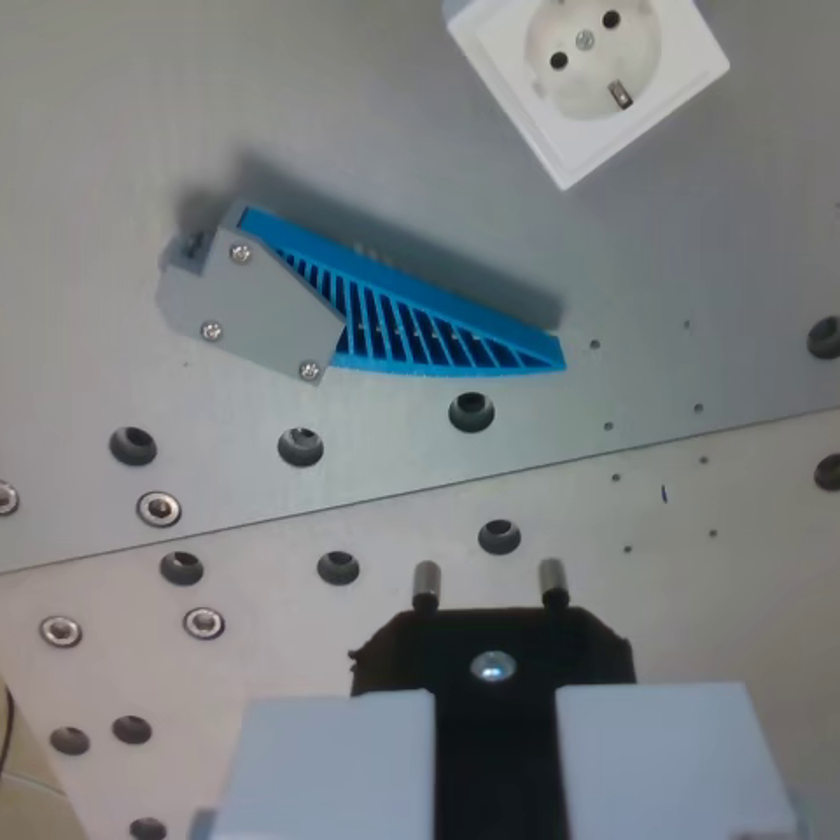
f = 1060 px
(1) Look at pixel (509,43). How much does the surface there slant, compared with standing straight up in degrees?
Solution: ~88°
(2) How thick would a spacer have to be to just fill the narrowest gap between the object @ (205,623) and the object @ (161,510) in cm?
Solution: ~4.4 cm
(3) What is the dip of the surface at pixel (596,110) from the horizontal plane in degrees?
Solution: ~71°
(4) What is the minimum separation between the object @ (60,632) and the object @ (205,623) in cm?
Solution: ~4.5 cm
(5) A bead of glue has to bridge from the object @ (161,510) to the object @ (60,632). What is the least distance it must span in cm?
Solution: ~6.4 cm
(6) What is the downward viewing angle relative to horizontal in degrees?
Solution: ~63°
